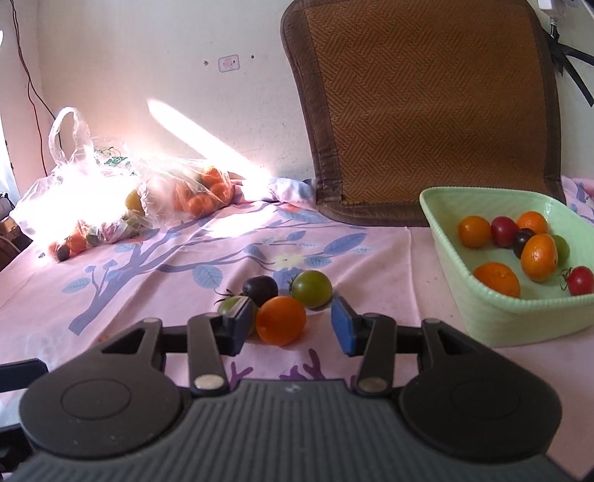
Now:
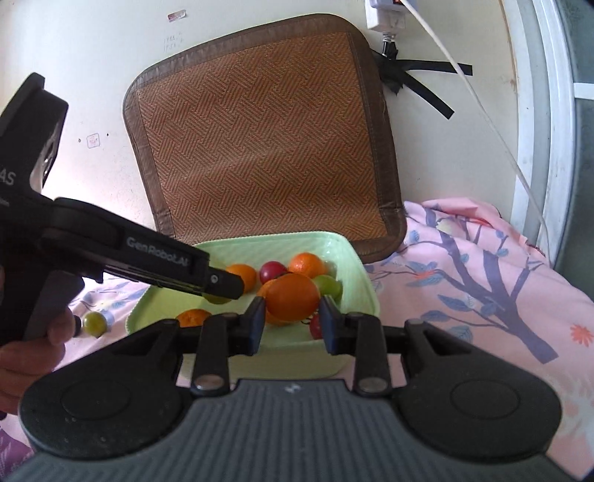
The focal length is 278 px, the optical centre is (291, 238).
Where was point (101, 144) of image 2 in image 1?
[242, 68]
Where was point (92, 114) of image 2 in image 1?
[228, 33]
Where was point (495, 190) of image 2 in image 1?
out of view
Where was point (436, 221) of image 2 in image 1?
[584, 199]
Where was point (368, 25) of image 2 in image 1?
[540, 6]
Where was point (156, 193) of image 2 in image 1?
[322, 129]
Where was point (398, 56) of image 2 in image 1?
[559, 40]
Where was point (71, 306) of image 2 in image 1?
[229, 263]
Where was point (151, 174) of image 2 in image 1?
[318, 106]
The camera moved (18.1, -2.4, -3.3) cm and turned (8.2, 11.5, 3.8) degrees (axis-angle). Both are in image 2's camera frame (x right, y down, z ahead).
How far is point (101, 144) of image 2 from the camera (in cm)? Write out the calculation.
Same point in image 1: (242, 68)
Lens distortion: too large to triangulate
Depth ≈ 38.9 cm
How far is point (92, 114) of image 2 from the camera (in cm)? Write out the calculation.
Same point in image 1: (228, 33)
Lens distortion: too large to triangulate
Depth ≈ 36.6 cm
